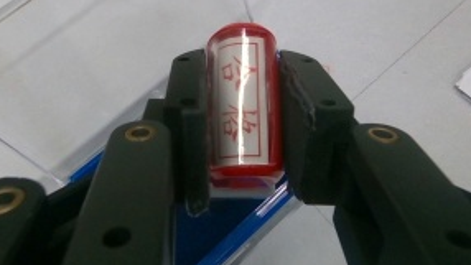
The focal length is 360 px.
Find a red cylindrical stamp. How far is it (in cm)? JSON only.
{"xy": [242, 56], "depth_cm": 10.5}
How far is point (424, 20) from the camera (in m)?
0.22
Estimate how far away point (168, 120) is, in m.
0.09
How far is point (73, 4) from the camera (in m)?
0.24
